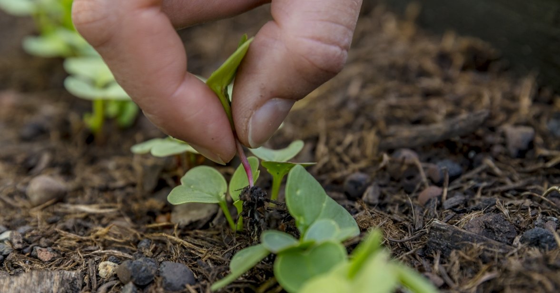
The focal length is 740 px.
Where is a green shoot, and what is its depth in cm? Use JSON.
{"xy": [224, 93], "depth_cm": 18.2}
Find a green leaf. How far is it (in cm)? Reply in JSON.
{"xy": [315, 204], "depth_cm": 17.2}
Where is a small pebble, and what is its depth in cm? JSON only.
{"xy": [137, 271], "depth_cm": 17.7}
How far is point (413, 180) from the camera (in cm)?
22.0
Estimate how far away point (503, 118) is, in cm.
24.9
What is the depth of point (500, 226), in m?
0.180
